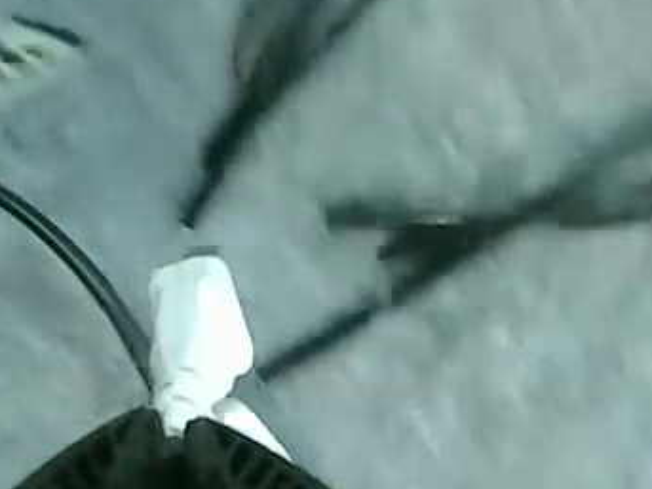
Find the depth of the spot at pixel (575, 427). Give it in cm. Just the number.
22
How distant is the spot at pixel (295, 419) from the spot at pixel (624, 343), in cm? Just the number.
9
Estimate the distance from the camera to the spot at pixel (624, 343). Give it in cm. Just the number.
23
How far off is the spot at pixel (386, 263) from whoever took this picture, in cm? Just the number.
22
